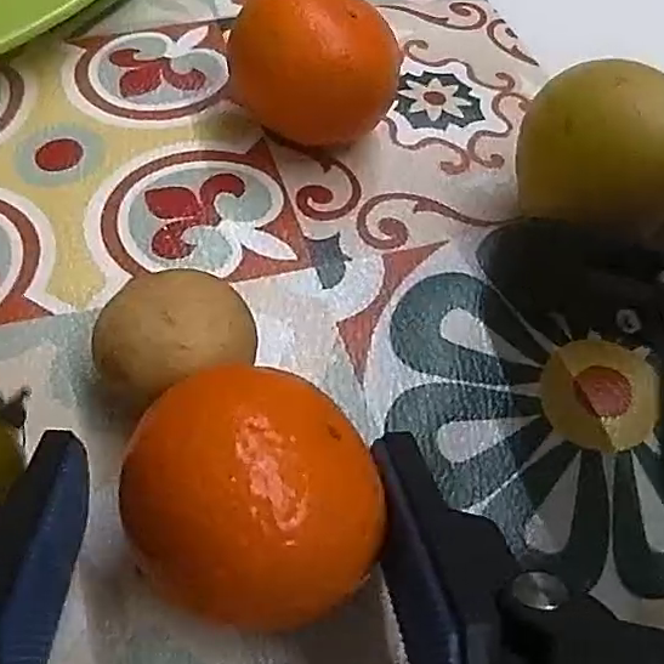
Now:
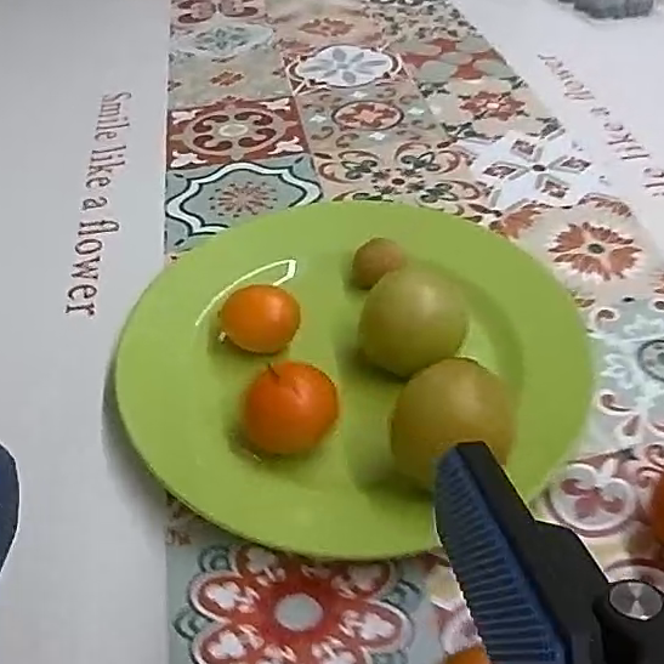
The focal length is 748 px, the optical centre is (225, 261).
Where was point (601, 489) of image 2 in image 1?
[172, 60]
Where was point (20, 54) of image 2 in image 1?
out of view
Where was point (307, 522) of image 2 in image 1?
out of view
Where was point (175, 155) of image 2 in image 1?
out of view
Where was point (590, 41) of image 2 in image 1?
out of view
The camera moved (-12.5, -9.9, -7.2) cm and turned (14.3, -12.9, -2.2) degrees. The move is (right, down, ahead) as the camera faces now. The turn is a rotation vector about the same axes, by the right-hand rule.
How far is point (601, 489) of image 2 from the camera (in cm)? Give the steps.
In image 1: (172, 60)
Lens distortion: too large to triangulate
Estimated depth ≈ 27.5 cm
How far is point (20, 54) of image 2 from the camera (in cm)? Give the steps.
In image 1: out of view, so can't triangulate
Estimated depth ≈ 72.0 cm
